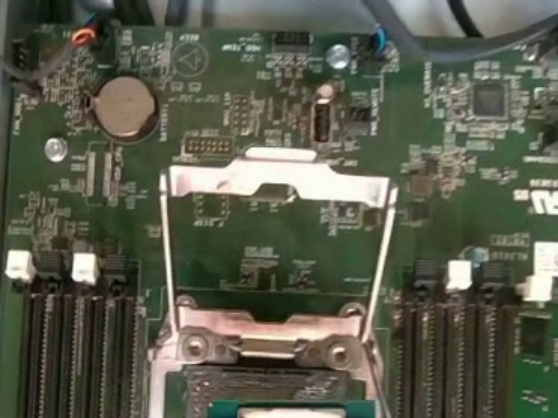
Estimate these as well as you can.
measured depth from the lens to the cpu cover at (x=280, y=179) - 15.3 centimeters.
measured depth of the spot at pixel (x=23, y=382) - 18.8 centimeters.
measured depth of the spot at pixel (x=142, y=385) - 19.0 centimeters.
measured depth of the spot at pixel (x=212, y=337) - 18.8 centimeters.
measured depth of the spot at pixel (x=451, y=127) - 20.5 centimeters.
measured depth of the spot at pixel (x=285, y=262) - 19.8 centimeters.
